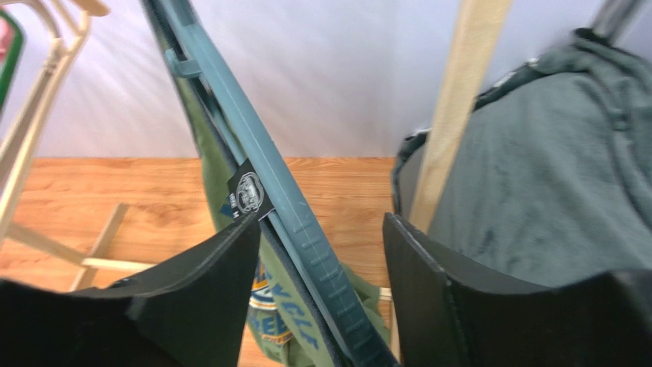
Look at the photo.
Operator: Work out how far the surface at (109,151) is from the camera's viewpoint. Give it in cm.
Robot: I'd say 78.8 cm.
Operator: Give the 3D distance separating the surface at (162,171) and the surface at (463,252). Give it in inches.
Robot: Around 26.4 in.
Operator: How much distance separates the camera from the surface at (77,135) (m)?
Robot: About 0.746 m.
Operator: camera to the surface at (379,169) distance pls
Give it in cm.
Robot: Somewhere near 69.5 cm.
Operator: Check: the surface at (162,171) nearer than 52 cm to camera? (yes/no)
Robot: No.
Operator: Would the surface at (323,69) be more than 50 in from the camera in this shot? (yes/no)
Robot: No.
